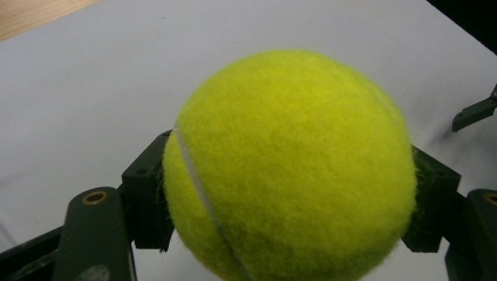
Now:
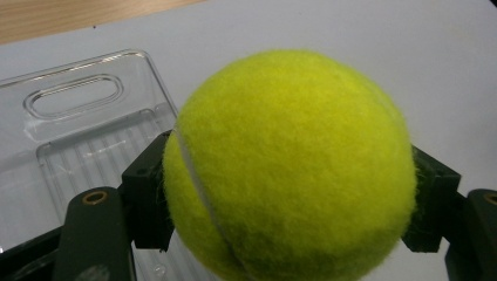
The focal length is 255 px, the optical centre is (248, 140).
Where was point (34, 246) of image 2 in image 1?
on the gripper
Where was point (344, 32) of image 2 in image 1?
[220, 26]
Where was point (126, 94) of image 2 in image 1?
out of view
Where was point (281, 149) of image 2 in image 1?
moved
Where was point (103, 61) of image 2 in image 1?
out of view
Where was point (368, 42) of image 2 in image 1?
[250, 32]
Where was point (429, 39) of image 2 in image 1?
[318, 13]
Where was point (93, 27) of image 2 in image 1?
out of view
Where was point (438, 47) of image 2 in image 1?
[329, 20]
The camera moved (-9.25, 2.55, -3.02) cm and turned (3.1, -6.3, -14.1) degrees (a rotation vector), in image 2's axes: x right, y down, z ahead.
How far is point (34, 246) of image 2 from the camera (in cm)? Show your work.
In image 1: it moves with the camera, so can't triangulate
Depth by eye ≈ 6.2 cm
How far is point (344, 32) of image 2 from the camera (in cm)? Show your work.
In image 1: (220, 26)
Lens distortion: small
Without the rotation = (220, 26) rotated by (-3.1, 6.3, 14.1) degrees = (274, 42)
Disparity in x = 274 − 344 = -70 px
Pixels from centre = 274 − 248 = 26 px
Depth = (focal length × move right − pixels from centre × move ahead) / disparity = (255 × (-9.25) − 26 × (-3.02)) / (-70) = (-2358.75 − (-78.52)) / (-70) = -2280.23 / (-70) = 32.6 cm
